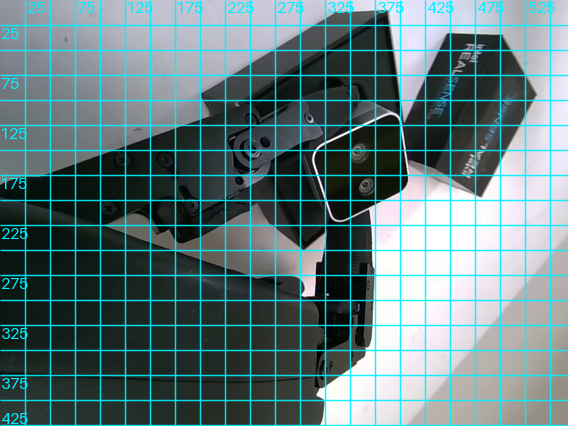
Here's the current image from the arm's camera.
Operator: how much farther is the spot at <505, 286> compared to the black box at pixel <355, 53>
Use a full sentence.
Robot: The spot at <505, 286> is more remote from the camera than the black box at pixel <355, 53> by 43.5 centimetres.
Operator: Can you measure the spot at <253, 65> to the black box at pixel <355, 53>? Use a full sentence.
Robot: The distance separating the spot at <253, 65> and the black box at pixel <355, 53> is roughly 4.8 centimetres.
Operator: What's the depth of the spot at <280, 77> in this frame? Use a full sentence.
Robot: The spot at <280, 77> appears at a camera distance of 14.1 centimetres.
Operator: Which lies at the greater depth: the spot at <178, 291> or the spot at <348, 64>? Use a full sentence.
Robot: Comparing how far the spot at <178, 291> and the spot at <348, 64> are from the camera, the farther is the spot at <348, 64>.
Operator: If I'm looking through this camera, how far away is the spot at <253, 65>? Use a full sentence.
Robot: The spot at <253, 65> sits 16.6 centimetres from the camera.
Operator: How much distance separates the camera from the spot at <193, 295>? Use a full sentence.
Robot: The distance between the camera and the spot at <193, 295> comes out to 6.4 centimetres.
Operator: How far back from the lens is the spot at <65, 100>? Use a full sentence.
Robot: Looking through the camera, the spot at <65, 100> is about 13.4 centimetres away.
